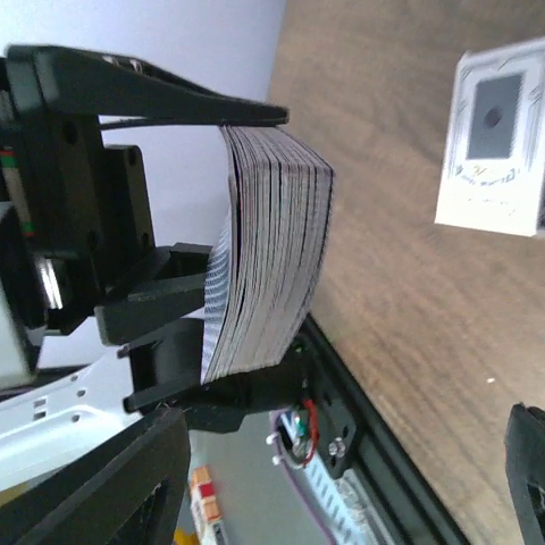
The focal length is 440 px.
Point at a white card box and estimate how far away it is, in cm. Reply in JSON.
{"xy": [519, 91], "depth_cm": 20.7}
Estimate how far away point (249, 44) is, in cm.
53.7
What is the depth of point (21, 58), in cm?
13.4
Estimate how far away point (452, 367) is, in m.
0.27
